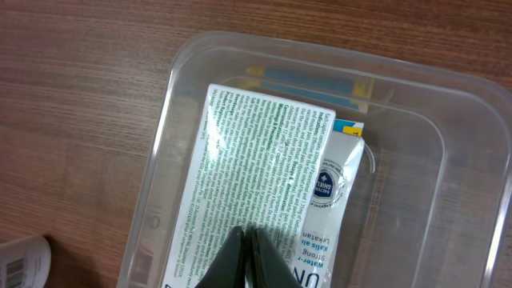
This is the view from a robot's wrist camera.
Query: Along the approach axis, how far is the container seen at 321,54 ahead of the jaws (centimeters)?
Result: Around 13.6 centimeters
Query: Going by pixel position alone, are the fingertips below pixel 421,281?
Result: No
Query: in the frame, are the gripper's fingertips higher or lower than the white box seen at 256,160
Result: Lower
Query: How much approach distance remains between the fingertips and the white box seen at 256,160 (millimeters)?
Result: Around 16 millimeters
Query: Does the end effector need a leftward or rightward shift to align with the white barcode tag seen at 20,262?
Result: Left
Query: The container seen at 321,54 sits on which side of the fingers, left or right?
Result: Right
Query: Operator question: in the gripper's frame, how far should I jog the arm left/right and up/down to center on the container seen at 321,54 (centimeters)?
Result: Right: 5.1 centimeters / up: 5.0 centimeters
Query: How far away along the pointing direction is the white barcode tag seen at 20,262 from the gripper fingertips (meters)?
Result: Around 0.069 meters
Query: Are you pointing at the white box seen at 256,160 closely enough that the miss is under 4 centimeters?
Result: Yes
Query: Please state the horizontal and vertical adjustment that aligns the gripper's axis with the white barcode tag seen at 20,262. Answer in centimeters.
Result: Left: 18.0 centimeters / down: 9.5 centimeters
